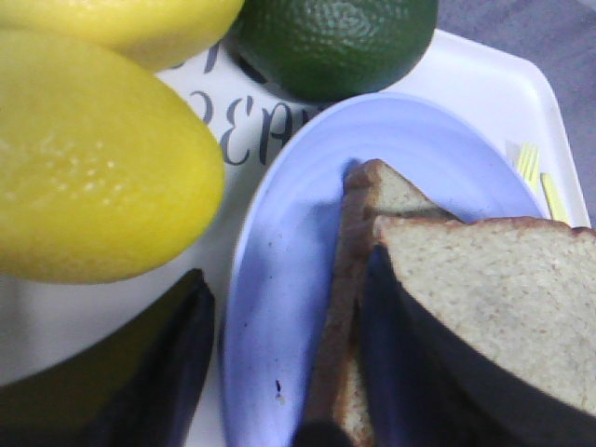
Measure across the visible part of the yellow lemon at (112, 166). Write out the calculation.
Physical size: about 4.9 cm
Opposite edges: (112, 52), (112, 281)
Size in pixels = 281 - 52 = 229 px
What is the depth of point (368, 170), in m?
0.184
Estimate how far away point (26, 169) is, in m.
0.078
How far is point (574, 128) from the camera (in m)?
0.402
